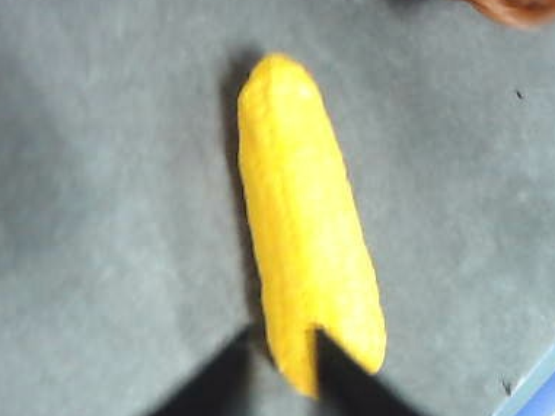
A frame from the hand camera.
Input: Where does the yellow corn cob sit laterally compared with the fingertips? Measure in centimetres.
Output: Right by 0.9 centimetres
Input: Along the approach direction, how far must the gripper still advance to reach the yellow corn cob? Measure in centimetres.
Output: Around 10.2 centimetres
